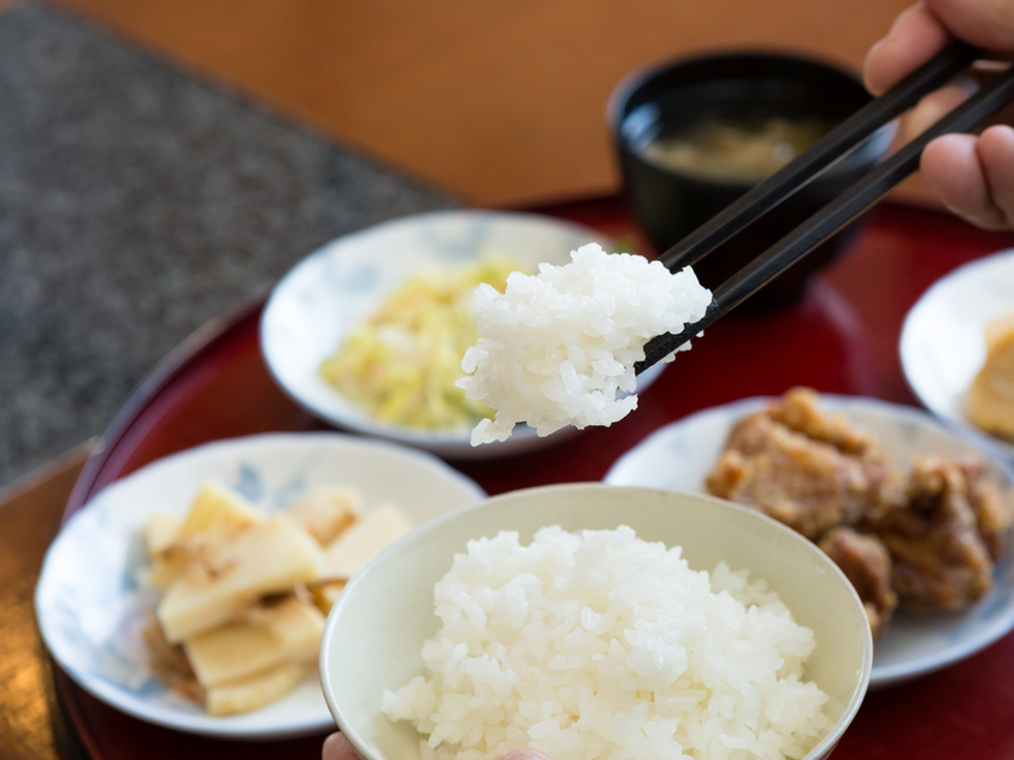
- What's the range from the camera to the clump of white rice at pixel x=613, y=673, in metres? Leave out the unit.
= 0.343
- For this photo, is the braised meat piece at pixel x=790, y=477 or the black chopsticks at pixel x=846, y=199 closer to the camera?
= black chopsticks
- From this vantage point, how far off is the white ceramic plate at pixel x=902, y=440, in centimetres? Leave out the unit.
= 51.9
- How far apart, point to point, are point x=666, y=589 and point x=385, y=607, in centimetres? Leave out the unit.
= 6.2
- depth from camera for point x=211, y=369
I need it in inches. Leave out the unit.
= 22.9
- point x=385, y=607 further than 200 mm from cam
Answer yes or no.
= Yes
